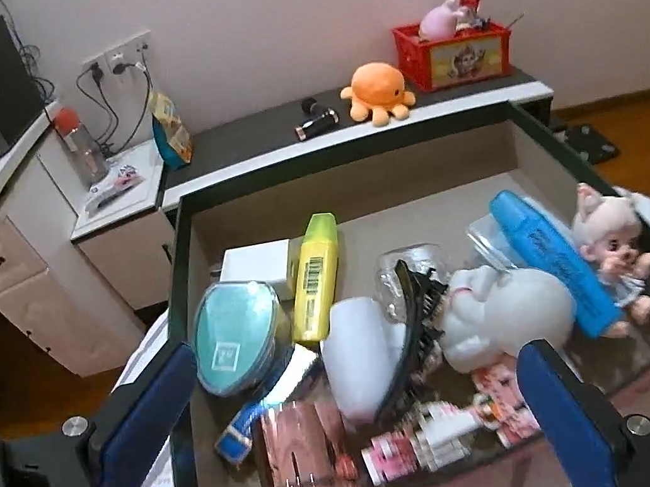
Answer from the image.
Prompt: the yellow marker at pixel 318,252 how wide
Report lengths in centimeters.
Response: ~2.5 centimeters

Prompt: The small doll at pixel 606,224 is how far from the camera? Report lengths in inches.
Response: ~6.7 inches

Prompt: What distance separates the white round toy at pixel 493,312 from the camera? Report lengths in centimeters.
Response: ~16.4 centimeters

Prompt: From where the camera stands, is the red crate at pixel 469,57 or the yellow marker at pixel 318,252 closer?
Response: The yellow marker

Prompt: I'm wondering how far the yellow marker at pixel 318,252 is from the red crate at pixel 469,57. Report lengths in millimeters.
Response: ~1020 millimeters

